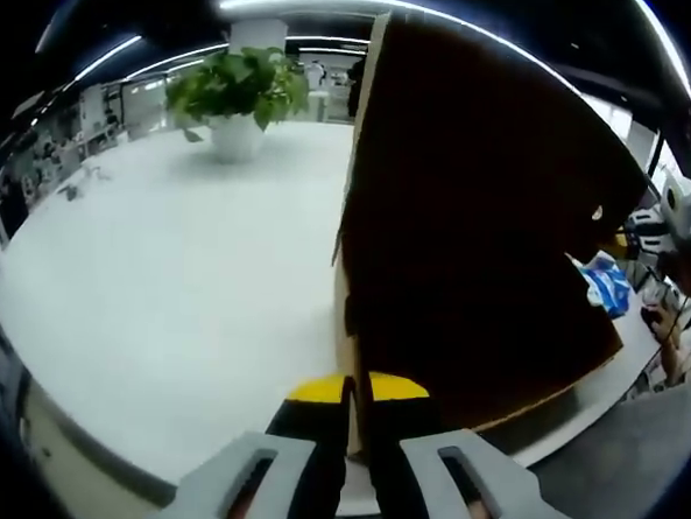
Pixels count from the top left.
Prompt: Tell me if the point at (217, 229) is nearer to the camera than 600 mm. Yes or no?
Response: Yes

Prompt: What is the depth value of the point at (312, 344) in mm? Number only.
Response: 216

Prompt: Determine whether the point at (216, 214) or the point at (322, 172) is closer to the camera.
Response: point at (216, 214)

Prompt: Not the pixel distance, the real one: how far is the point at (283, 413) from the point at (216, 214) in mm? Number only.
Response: 370

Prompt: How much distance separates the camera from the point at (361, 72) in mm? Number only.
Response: 2145

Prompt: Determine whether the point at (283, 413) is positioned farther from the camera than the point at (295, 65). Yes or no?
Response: No

